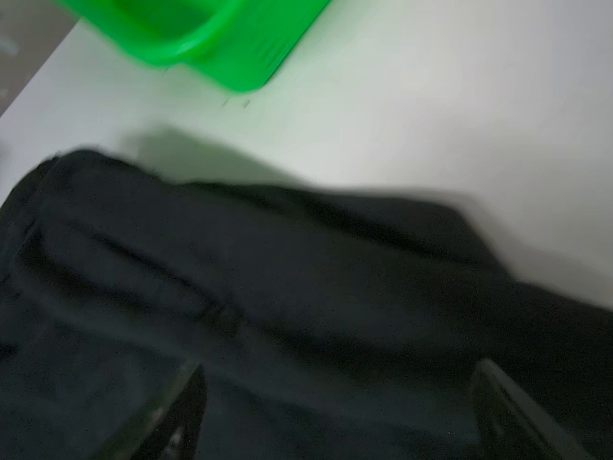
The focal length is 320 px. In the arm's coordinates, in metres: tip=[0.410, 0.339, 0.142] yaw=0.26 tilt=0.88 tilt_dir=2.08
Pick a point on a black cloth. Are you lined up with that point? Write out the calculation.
Black cloth: pixel (336, 306)
Where the gripper would land if lowered straight down: (378, 355)
Error right in the picture ≈ -0.021 m
Error up in the picture ≈ 0.022 m
Picture right, in the arm's axes = (cos(yaw), sin(yaw)) = (cos(0.26), sin(0.26)) = (0.966, 0.257)
Picture up, in the arm's axes = (-sin(yaw), cos(yaw)) = (-0.257, 0.966)
Move = error right × picture right + error up × picture up = -0.021 × (0.966, 0.257) + 0.022 × (-0.257, 0.966) = (-0.026, 0.016) m
Target = tip + move = (0.410, 0.339) + (-0.026, 0.016) = (0.384, 0.355) m
Length of the move = √((-0.026)² + 0.016²) = 0.031 m
Lined up (within 0.02 m)? 0.031 ≥ 0.02, so no
